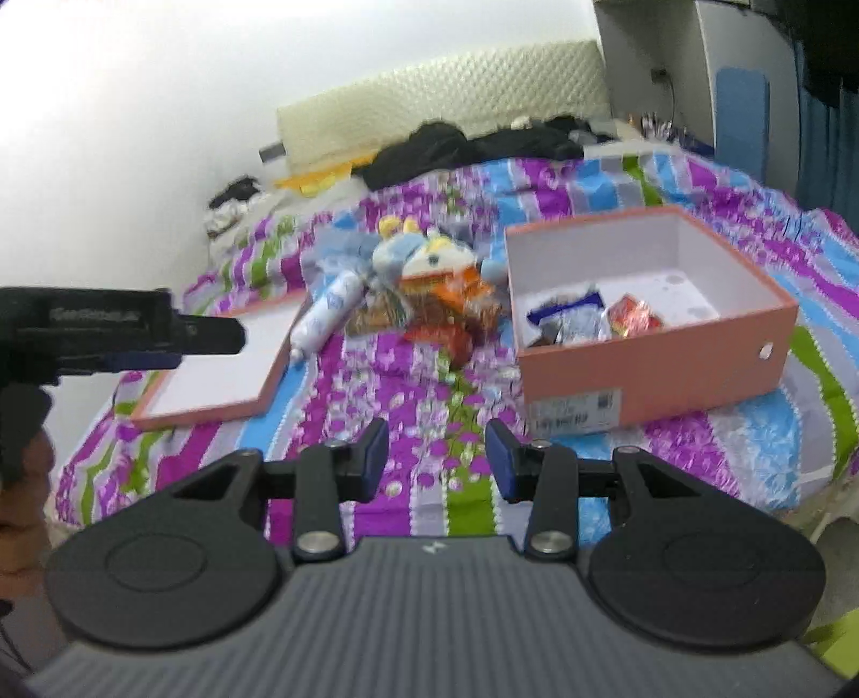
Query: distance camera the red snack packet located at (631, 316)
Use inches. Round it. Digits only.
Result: 18
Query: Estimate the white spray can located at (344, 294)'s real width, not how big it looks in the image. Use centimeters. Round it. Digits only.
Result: 6
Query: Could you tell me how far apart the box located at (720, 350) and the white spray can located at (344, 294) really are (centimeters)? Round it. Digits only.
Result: 63
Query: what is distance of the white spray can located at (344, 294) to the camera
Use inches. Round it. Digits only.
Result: 29
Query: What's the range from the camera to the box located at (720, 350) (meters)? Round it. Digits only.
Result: 0.32
